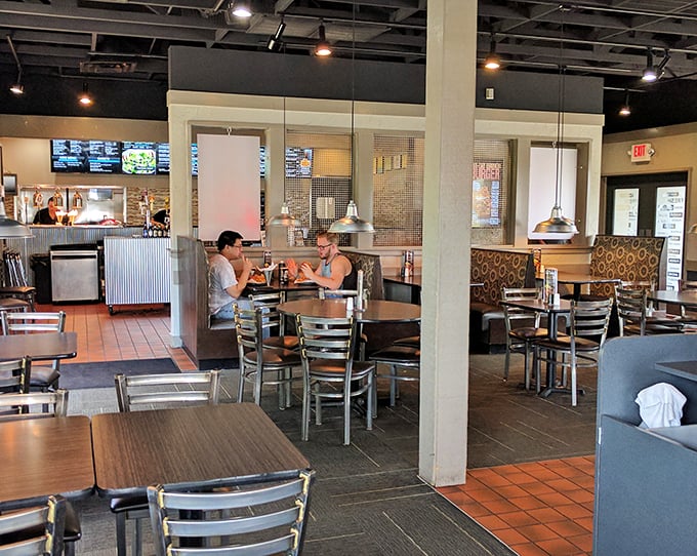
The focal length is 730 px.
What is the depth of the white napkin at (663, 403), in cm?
268.8
